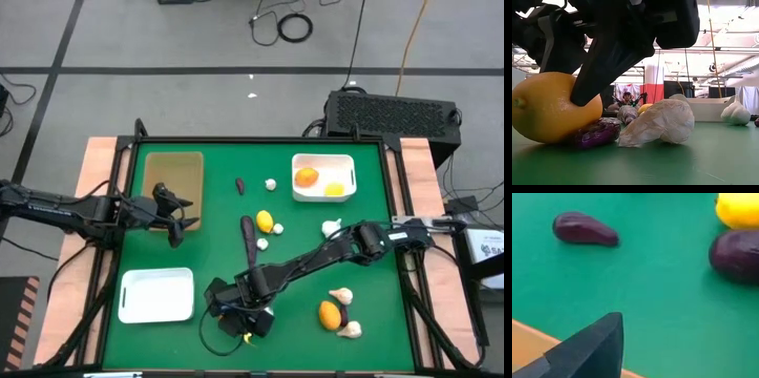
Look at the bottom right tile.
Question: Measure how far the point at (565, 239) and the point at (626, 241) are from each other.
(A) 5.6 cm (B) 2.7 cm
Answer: (A) 5.6 cm

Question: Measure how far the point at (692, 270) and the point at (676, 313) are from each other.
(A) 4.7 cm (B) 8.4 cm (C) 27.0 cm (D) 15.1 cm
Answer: (A) 4.7 cm

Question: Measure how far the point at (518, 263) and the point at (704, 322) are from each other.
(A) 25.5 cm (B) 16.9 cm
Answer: (B) 16.9 cm

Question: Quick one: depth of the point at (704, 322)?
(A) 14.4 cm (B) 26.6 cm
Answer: (B) 26.6 cm

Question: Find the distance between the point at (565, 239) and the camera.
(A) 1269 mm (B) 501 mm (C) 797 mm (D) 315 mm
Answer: (D) 315 mm

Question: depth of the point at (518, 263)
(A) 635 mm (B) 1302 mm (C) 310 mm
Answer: (C) 310 mm

